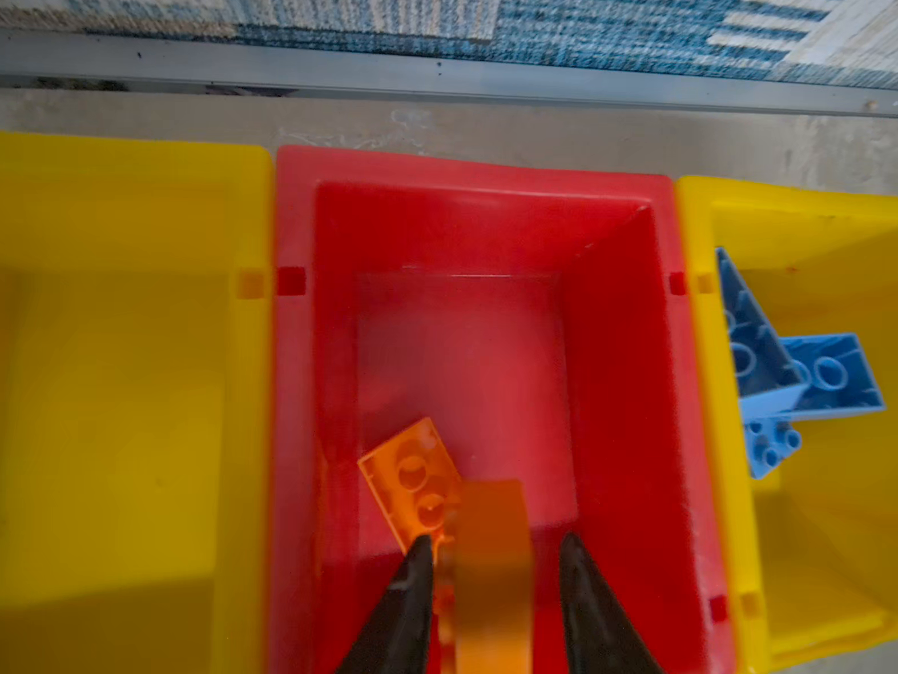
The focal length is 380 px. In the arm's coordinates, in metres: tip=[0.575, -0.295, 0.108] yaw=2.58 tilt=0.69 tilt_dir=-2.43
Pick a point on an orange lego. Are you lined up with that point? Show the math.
Orange lego: pixel (408, 469)
Going straight down, the gripper lands at: (491, 552)
Offset right in the image ≈ -0.019 m
Offset up in the image ≈ 0.013 m
Image right, in the arm's axes = (cos(yaw), sin(yaw)) = (cos(2.58), sin(2.58)) = (-0.846, 0.533)
Image up, in the arm's axes = (-sin(yaw), cos(yaw)) = (-0.533, -0.846)
Move = offset right × image right + offset up × image up = -0.019 × (-0.846, 0.533) + 0.013 × (-0.533, -0.846) = (0.009, -0.021) m
Goal = tip + move = (0.575, -0.295) + (0.009, -0.021) = (0.584, -0.316) m
Distance to move = √(0.009² + (-0.021)²) = 0.023 m
Lined up (within 0.02 m)? 0.023 ≥ 0.02, so no
